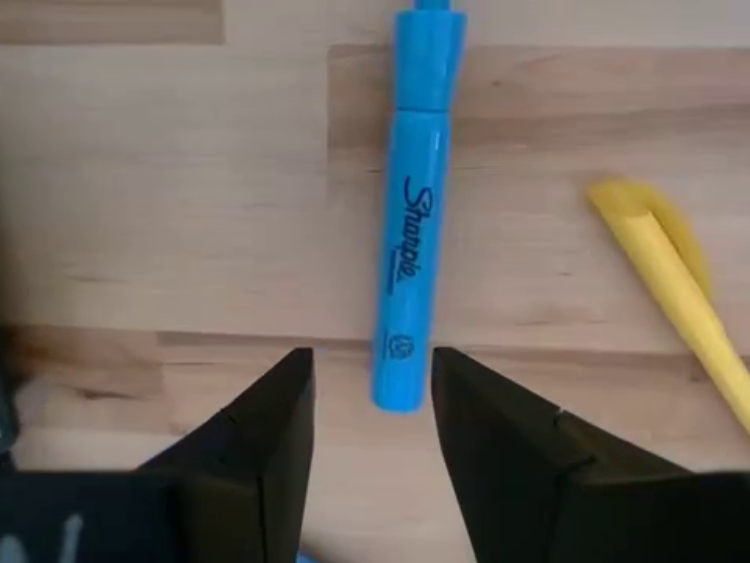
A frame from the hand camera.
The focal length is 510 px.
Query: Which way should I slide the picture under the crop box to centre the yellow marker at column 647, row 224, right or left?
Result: Left.
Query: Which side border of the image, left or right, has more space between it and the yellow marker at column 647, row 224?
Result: Left.
